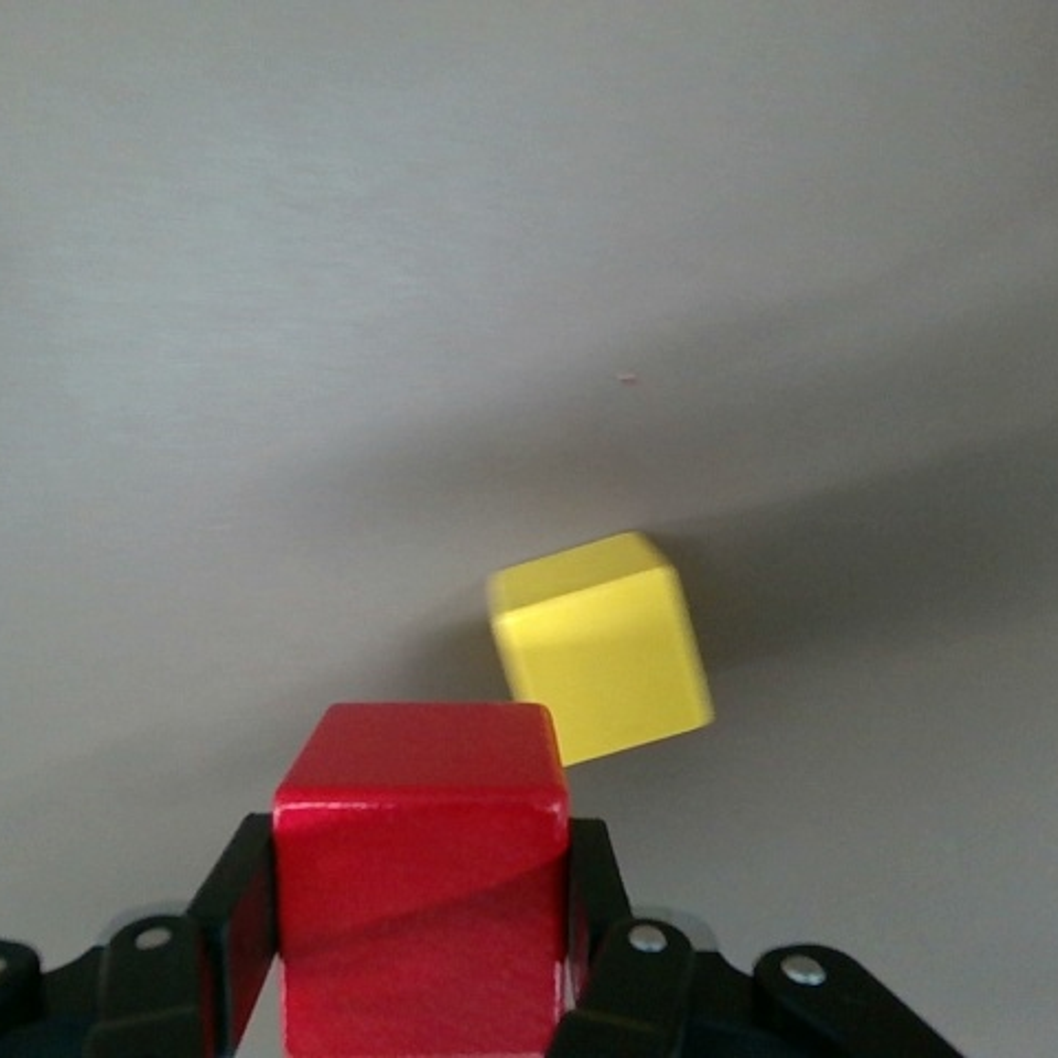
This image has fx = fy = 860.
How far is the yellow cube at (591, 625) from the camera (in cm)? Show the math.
Physical size ≈ 6.4 cm
Edge pixels: (570, 550), (627, 747)
Size in the image = √((627 - 570)² + (747 - 550)²) = 205 px
Distance = focal length · physical size / size in the image = 860 · 6.4 / 205 = 26.8 cm
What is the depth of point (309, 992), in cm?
15.1
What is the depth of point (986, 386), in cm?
27.4
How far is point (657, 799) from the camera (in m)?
0.311
